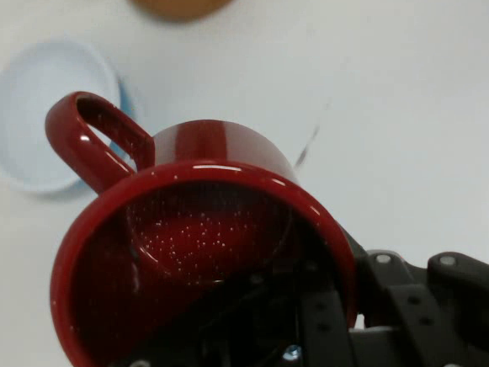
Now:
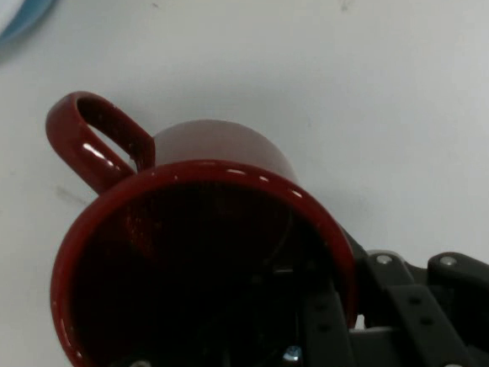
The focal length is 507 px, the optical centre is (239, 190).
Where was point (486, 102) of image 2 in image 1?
[381, 237]
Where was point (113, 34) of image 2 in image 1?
hidden
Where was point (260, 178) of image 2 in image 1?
moved
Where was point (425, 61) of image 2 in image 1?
[341, 208]
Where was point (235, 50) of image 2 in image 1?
hidden
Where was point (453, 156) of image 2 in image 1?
hidden
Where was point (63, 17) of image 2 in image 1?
hidden
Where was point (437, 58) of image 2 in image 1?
[348, 207]
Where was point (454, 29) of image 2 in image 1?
[358, 190]
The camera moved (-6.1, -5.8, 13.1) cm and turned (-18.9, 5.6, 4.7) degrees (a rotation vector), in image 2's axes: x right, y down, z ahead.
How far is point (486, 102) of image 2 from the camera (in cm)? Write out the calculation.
Match in image 1: (381, 237)
Lens distortion: small
Corrected for the turn = (381, 237) rotated by (18.9, -5.6, -4.7) degrees = (328, 58)
Shift in x = 328 - 486 = -158 px
Pixels from centre = 328 - 239 = 89 px
Depth = (focal length × move right - pixels from centre × move ahead) / shift = (507 × (-6.1) - 89 × 13.1) / (-158) = (-3092.7 - 1165.9) / (-158) = -4258.6 / (-158) = 27.0 cm
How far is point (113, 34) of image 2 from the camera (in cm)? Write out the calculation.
Match in image 1: hidden, so can't triangulate
Estimated depth ≈ 30.7 cm
